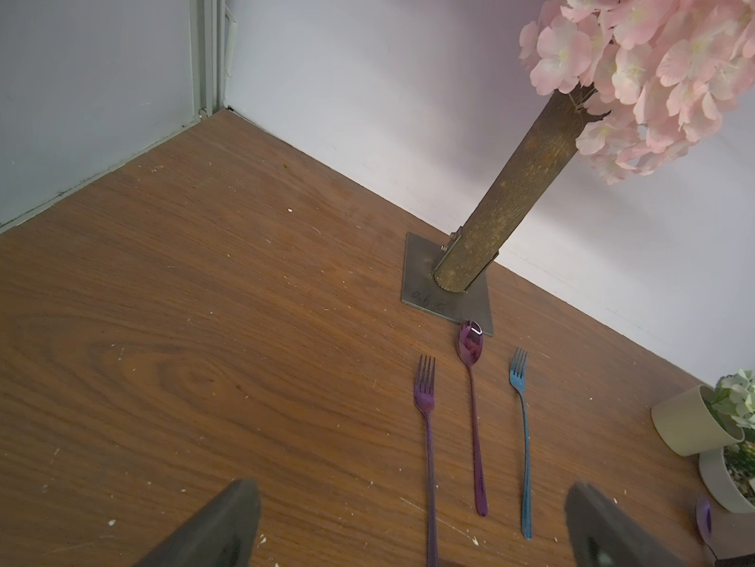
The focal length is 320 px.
Question: The fork located at (x=520, y=361) sideways from the fingers: how far?
a: 0.168 m right
b: 0.168 m left
Answer: a

Question: What's the distance between the gripper's fingertips and the spoon?
a: 0.346 m
b: 0.546 m
Answer: a

Question: How much more must the gripper move forward for its fingers to be level with the fork located at (x=520, y=361)?
a: 0.629 m
b: 0.334 m
c: 0.177 m
d: 1.187 m
Answer: b

